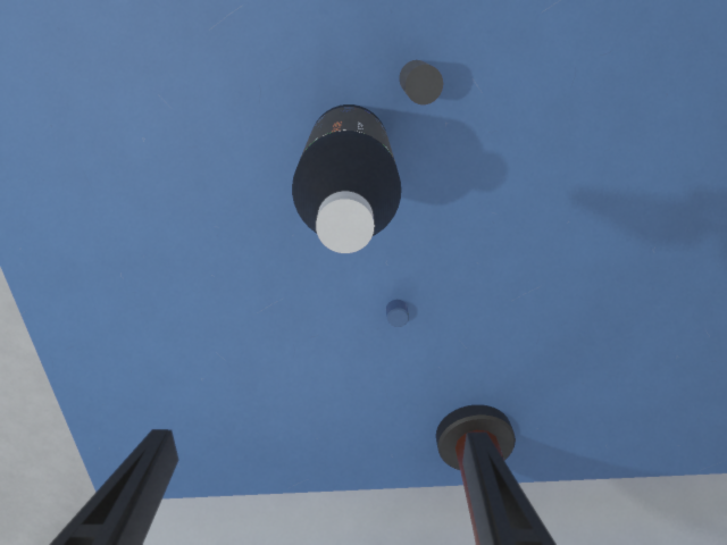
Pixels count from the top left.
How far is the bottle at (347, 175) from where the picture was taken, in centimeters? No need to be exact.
approx. 27cm
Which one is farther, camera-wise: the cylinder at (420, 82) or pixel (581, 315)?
pixel (581, 315)
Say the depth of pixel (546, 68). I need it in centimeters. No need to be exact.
approx. 40cm
